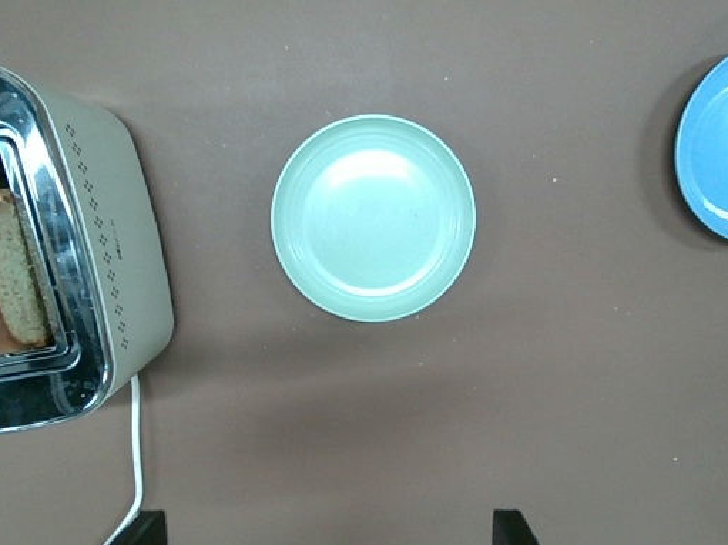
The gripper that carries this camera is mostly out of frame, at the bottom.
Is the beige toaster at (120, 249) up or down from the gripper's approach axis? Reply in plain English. To aim directly at the beige toaster at (120, 249), the end effector must shift, in its own frame, up.
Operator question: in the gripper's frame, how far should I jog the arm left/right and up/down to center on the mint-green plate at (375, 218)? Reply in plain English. Shift 19 mm to the right and 123 mm up.
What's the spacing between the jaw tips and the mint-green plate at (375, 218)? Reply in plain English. Looks like 417 mm.
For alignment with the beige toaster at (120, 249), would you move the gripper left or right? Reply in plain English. Going by the photo, left.
